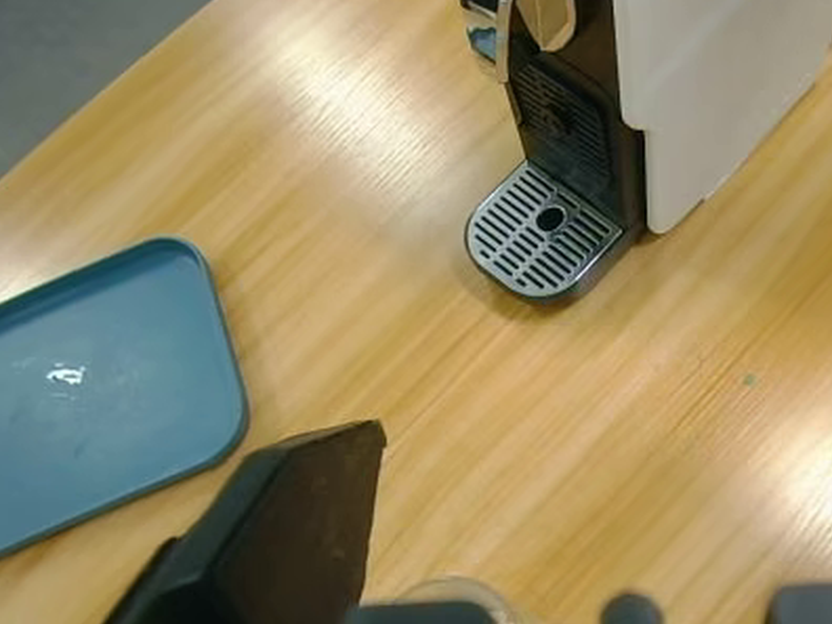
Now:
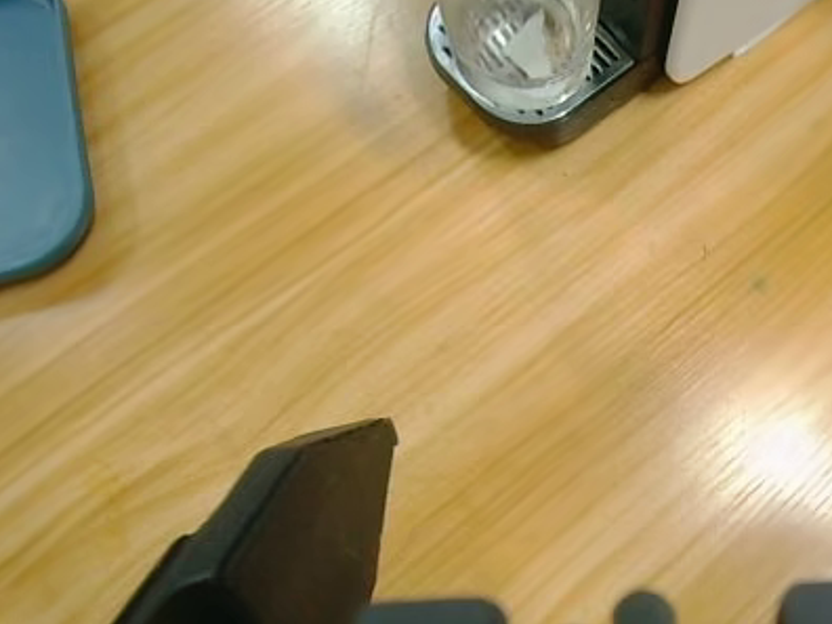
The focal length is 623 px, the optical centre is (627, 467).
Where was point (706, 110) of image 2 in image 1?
[688, 247]
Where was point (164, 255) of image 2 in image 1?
hidden
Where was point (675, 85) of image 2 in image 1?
[658, 235]
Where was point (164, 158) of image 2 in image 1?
[294, 364]
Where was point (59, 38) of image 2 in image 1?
[209, 289]
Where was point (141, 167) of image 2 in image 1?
[278, 372]
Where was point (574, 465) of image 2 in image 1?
[615, 550]
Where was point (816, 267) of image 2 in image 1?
[797, 356]
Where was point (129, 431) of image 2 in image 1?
hidden
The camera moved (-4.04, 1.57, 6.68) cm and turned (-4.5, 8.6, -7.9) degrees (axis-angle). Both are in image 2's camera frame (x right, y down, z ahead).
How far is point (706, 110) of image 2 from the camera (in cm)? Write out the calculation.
Match in image 1: (688, 247)
Lens distortion: small
With the camera's turn undone = (688, 247) rotated by (4.5, -8.6, 7.9) degrees = (629, 197)
Disparity in y = 197 - 110 = 87 px
Pixels from centre = 197 - 467 = -270 px
Depth = (focal length * move down - pixels from centre * move ahead) / disparity = (623 * 1.57 - (-270) * 6.68) / 87 = (978.11 - (-1803.6)) / 87 = 2781.71 / 87 = 32.0 cm
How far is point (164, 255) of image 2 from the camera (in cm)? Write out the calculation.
Match in image 1: hidden, so can't triangulate
Depth ≈ 27.8 cm
